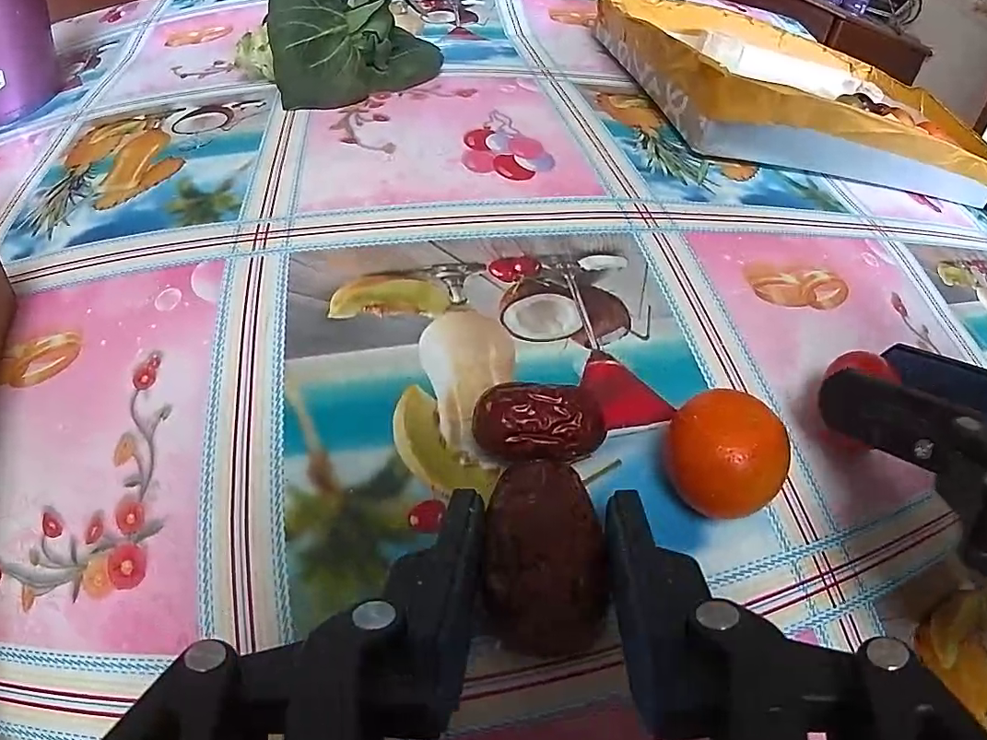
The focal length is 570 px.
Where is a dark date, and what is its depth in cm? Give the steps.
Position in the image: (520, 421)
Opposite edges: (473, 422), (605, 422)
Apparent size = 605 - 473 = 132 px
True size ≈ 3.2 cm
Distance = focal length · true size / apparent size = 570 · 3.2 / 132 = 13.8 cm
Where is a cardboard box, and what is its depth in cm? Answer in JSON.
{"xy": [678, 47], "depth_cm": 25.2}
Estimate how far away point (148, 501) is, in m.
0.113
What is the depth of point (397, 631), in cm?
7.3
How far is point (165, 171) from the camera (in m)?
0.196
